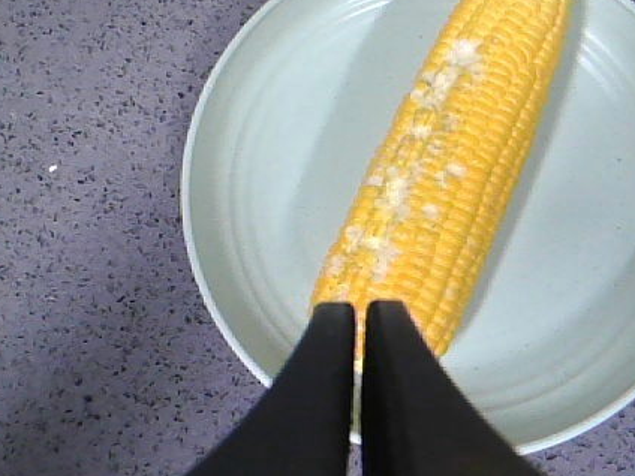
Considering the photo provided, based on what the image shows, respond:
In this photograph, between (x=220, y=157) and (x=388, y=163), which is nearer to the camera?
(x=388, y=163)

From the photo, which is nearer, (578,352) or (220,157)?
(578,352)

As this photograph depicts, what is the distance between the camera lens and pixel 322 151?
0.29 m

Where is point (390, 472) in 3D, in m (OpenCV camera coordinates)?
(0.007, 0.023, 0.077)

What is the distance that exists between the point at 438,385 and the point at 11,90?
0.940 feet

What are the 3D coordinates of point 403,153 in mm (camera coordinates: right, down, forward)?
(29, -29, 248)

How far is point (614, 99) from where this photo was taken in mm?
278

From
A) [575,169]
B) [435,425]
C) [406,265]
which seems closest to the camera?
[435,425]

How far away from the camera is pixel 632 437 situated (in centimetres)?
26.3

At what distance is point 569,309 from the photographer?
25.9 cm

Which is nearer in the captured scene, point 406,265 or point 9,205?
point 406,265

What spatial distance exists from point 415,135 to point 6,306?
0.18 meters

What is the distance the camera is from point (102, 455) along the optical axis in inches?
11.30

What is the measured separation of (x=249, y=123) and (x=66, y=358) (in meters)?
0.11

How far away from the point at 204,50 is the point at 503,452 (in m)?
0.27

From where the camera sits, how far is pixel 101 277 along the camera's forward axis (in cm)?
30.1

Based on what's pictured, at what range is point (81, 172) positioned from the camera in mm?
314

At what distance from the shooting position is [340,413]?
3.38 inches

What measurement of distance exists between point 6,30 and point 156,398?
174 mm

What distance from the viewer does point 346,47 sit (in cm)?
29.4

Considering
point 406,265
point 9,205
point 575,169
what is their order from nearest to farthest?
point 406,265 < point 575,169 < point 9,205

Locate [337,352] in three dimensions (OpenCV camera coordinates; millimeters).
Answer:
(3, 15, 99)

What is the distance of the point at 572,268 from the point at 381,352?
0.18 meters
